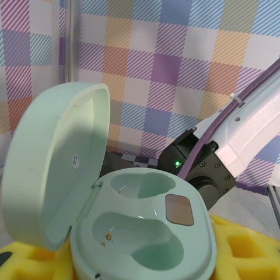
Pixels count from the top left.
Give me the range from the camera to the charging case located at column 143, row 233. Use centimetres. Roughly is fine. -> 7
Give me the range from the camera to pixel column 143, row 63. Use centimetres. Roughly is fine. -> 75
Give me the range from the camera to pixel column 262, row 210. Use centimetres. Roughly is fine. -> 59
Give me the range from the camera to pixel column 267, row 170. Use centimetres. Roughly is fine. -> 72
